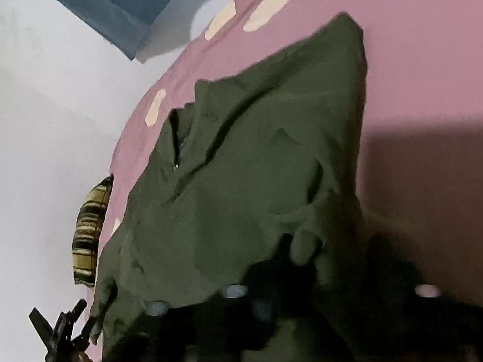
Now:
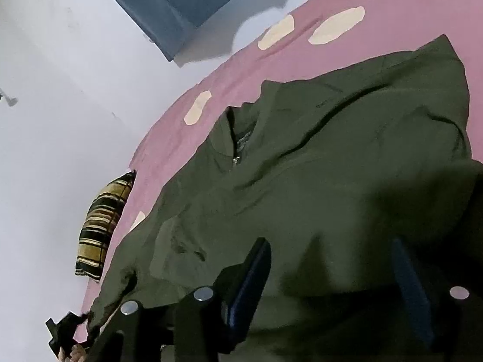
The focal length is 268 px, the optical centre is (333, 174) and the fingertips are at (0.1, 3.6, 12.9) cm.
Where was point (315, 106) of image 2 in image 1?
[229, 110]
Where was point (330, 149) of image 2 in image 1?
[227, 164]
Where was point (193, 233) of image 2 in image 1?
[140, 249]
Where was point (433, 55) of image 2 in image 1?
[322, 44]
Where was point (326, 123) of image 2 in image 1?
[225, 135]
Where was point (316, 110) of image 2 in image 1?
[223, 118]
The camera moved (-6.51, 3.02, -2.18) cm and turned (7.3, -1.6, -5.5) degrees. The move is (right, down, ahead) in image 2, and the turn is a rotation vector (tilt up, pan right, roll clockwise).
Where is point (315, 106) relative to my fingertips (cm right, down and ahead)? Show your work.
Match in image 1: (229, 110)
Lens distortion: too large to triangulate
Depth by eye ≈ 26.0 cm
Right of the camera ≈ -1.8 cm
Down from the camera ≈ -6.8 cm
Offset = (right, down, depth) - fingertips = (-1.8, -6.8, 26.0) - (0.1, 3.6, 12.9) = (-1.9, -10.4, 13.1) cm
Would the fingertips close on that exact spot? no
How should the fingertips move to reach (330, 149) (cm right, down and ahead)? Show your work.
Match in image 1: (227, 164)
Lens distortion: small
With the camera's turn undone = (227, 164) rotated by (-7.3, 1.6, 5.5) degrees = (235, 188)
Parallax in x = 235 - 330 = -95 px
Pixels from centre = 235 - 333 = -98 px
Depth = (focal length * move right - pixels from centre * move ahead) / parallax = (268 * (-6.51) - (-98) * (-2.18)) / (-95) = (-1744.68 - 213.64) / (-95) = -1958.32 / (-95) = 20.6 cm
Right of the camera = (x - centre x) * depth / focal length = (330 - 333) * 20.6 / 268 = -0.2 cm
Down from the camera = (y - centre y) * depth / focal length = (149 - 174) * 20.6 / 268 = -1.9 cm
Offset = (right, down, depth) - fingertips = (-0.2, -1.9, 20.6) - (0.1, 3.6, 12.9) = (-0.3, -5.5, 7.7) cm
Would the fingertips close on that exact spot? no
